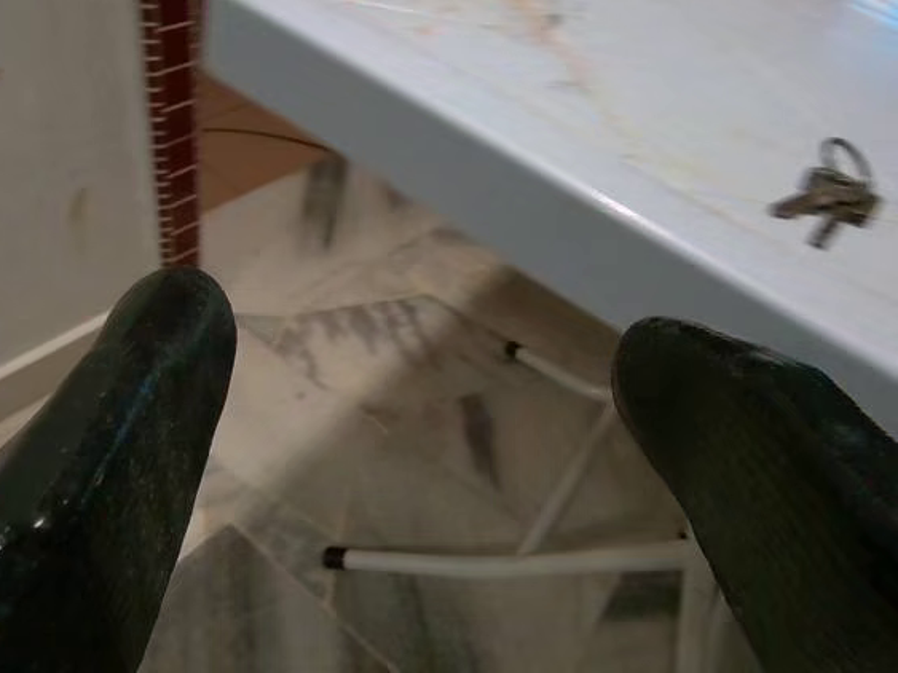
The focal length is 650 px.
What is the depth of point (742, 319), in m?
0.196
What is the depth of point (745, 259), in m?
0.205
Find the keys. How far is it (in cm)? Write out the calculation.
Pixel: (827, 195)
Edges: (804, 174), (866, 224)
Apparent span = sqrt((866 - 804)^2 + (224 - 174)^2) = 80 px
True span ≈ 2.9 cm
Distance from the camera = focal length * true span / apparent span = 650 * 2.9 / 80 = 23.6 cm
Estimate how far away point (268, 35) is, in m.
0.260
